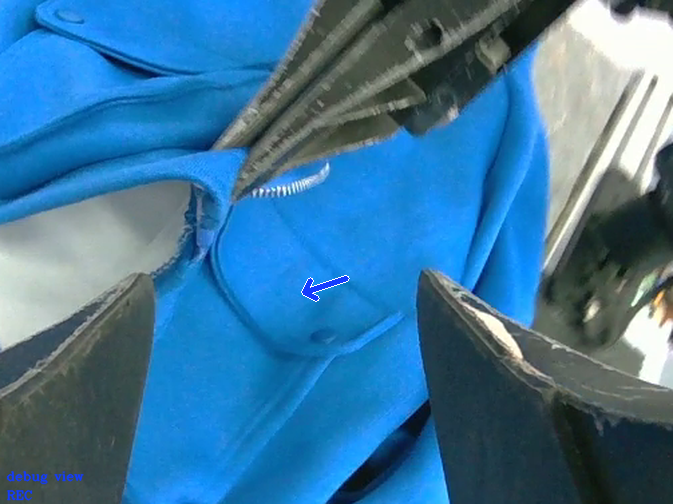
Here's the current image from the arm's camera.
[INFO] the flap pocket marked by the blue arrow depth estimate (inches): 14.3
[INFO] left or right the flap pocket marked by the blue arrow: right
